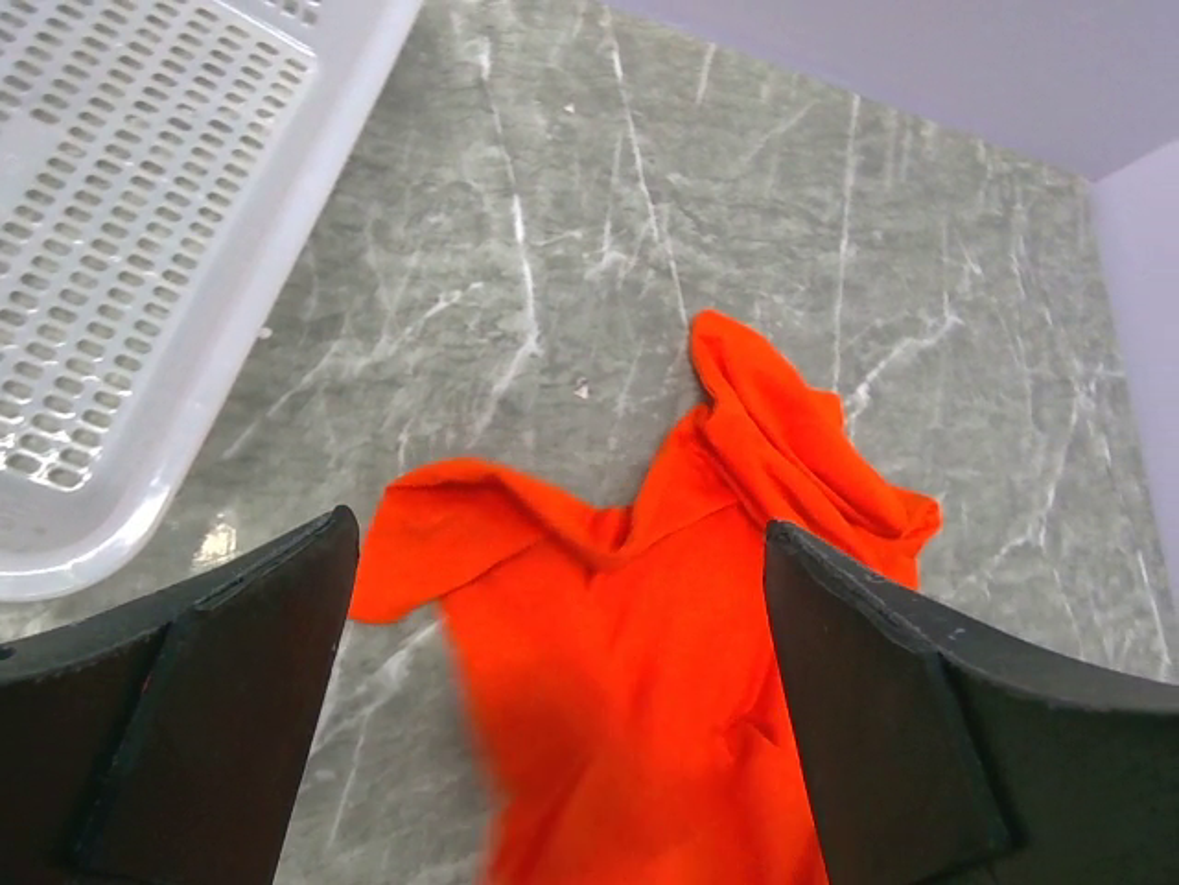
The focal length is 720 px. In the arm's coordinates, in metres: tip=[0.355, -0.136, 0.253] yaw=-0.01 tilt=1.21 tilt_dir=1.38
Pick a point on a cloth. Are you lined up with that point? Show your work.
Cloth: pixel (608, 627)
Where the gripper would land if it went straight down: (359, 603)
Error right in the image: about 0.137 m
Error up in the image: about -0.007 m
Image right, in the arm's axes = (cos(yaw), sin(yaw)) = (cos(-0.01), sin(-0.01)) = (1.000, -0.010)
Image up, in the arm's axes = (-sin(yaw), cos(yaw)) = (0.010, 1.000)
Move = error right * image right + error up * image up = 0.137 * (1.000, -0.010) + (-0.007) * (0.010, 1.000) = (0.137, -0.008) m
Target = tip + move = (0.355, -0.136) + (0.137, -0.008) = (0.492, -0.144) m
Distance to move = sqrt(0.137^2 + (-0.008)^2) = 0.137 m
Lined up (within 0.02 m)? 0.137 >= 0.02, so no
